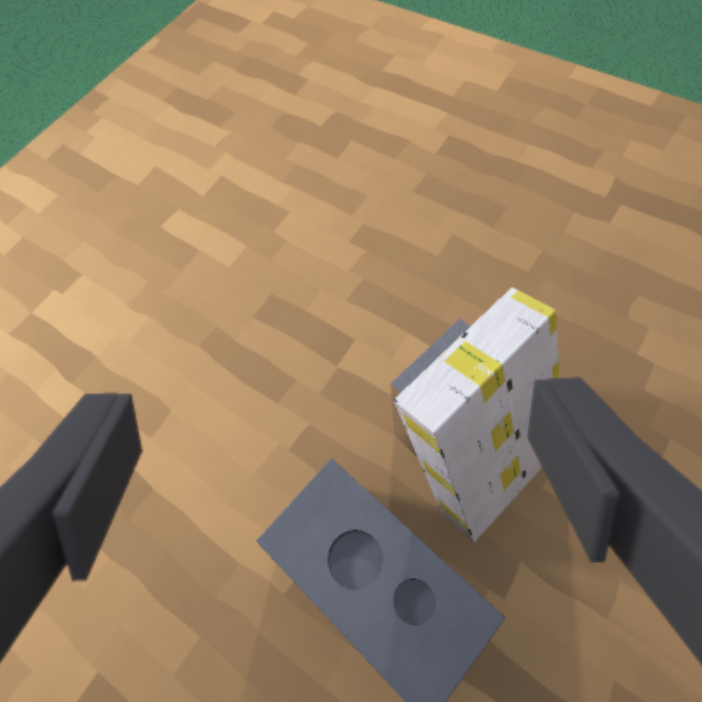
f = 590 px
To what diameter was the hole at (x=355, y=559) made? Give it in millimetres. 31 millimetres.
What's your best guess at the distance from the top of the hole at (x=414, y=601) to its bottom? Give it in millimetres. 7 millimetres.
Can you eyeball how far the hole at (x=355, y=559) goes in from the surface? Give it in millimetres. 8 millimetres.
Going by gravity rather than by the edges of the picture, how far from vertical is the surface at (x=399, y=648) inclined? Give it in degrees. 90°.
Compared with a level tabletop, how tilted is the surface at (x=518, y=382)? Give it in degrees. 74°.
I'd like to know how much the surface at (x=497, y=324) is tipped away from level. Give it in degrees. 16°.
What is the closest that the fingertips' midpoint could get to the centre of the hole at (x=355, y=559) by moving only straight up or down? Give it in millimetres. 15 millimetres.
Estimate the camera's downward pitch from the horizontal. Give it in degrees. 65°.
